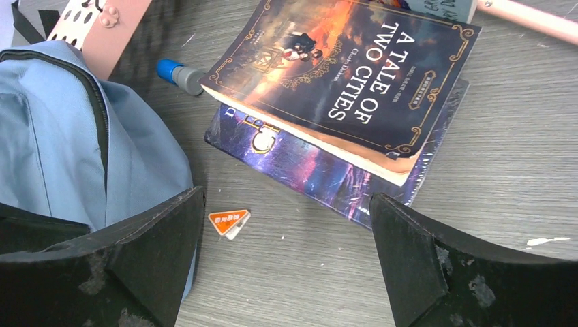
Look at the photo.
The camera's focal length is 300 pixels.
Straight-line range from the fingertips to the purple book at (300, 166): 130 mm.
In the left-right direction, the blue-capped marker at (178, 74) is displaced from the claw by 140 mm to the left.
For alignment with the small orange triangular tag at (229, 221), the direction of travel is left.
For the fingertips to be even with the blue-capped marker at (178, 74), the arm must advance 242 mm.
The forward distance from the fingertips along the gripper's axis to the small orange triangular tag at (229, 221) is 81 mm.
